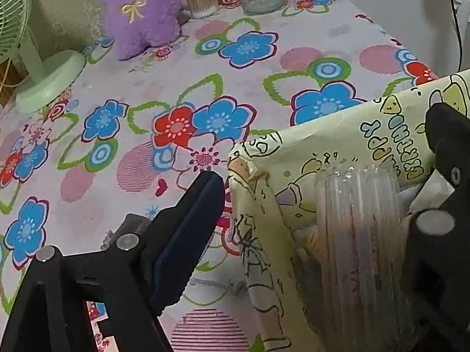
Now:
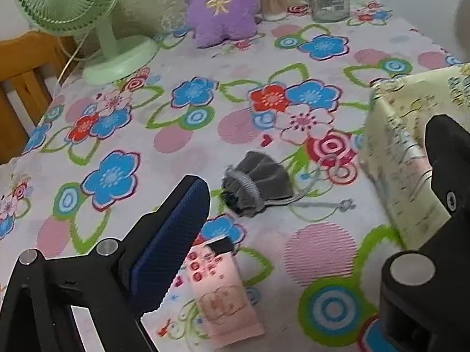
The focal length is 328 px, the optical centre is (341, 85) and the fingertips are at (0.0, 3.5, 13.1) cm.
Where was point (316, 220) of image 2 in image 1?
[204, 304]
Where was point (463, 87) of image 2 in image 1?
[389, 130]
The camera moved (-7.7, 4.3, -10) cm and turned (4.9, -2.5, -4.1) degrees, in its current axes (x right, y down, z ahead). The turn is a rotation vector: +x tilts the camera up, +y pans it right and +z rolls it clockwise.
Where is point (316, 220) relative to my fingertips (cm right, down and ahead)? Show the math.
In image 1: (204, 304)
Lens distortion: too large to triangulate
Estimated depth ≈ 26.7 cm
Right of the camera ≈ -2.1 cm
Down from the camera ≈ 11.7 cm
Offset = (right, down, depth) − fingertips = (-2.1, 11.7, 26.7) − (0.0, 3.5, 13.1) = (-2.1, 8.2, 13.6) cm
Between the fingers? no
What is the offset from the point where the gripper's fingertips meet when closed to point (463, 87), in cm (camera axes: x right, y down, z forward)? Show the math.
In image 1: (389, 130)
Lens distortion: small
Without the rotation = (389, 130) rotated by (-4.9, 2.5, 4.1) degrees = (400, 163)
Shift in y = 163 − 87 = 76 px
Pixels from centre = 163 − 85 = 78 px
Depth = (focal length × move down − pixels from centre × move ahead) / shift = (328 × 4.3 − 78 × (-10)) / 76 = (1410.4 − (-780)) / 76 = 2190.4 / 76 = 28.8 cm
Right of the camera ≈ 11.3 cm
Down from the camera ≈ 0.1 cm
Offset = (right, down, depth) − fingertips = (11.3, 0.1, 28.8) − (0.0, 3.5, 13.1) = (11.3, -3.4, 15.7) cm
Between the fingers? no
